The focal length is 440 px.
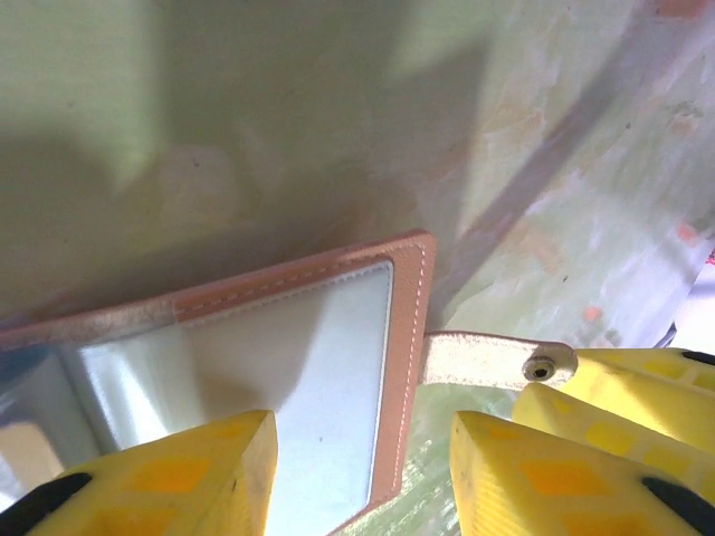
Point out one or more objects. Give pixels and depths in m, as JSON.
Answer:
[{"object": "card holder", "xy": [302, 335], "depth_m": 0.093}]

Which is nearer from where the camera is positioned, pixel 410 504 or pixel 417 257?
pixel 417 257

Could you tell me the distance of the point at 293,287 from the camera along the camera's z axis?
87 millimetres

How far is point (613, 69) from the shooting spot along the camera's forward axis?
15.1 cm

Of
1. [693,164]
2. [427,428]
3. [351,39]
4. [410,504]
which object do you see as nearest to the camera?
[351,39]

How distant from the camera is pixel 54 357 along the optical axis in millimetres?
68

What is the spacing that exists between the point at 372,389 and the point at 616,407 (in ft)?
0.261

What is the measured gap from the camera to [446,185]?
0.120m

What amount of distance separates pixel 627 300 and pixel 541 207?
20.5 centimetres

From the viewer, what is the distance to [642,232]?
0.262 meters

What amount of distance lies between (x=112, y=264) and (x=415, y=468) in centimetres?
16.8

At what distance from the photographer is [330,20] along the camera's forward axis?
0.078 meters

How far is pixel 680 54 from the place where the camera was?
0.181 m

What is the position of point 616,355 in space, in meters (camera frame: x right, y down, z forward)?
(0.084, 0.028, 0.141)

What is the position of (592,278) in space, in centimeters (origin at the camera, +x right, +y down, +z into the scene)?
(12.9, 0.6, 23.9)

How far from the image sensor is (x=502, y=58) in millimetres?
112

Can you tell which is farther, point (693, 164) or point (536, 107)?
point (693, 164)
